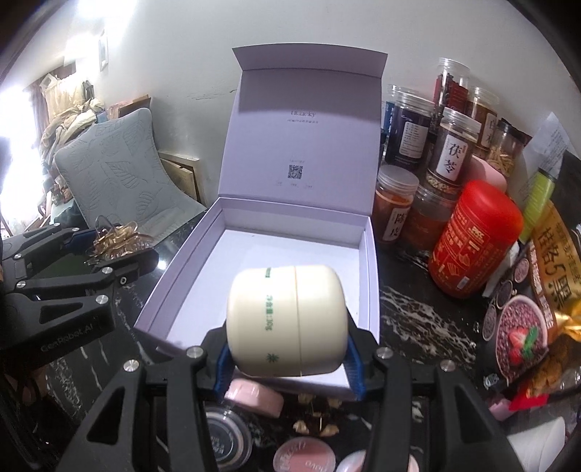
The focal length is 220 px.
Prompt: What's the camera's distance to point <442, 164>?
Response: 235 mm

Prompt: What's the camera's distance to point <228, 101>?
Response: 538 mm

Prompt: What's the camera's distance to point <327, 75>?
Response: 255 mm

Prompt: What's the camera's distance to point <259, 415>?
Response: 170 mm

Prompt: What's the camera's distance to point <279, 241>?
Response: 330 mm

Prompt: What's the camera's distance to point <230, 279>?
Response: 280 mm

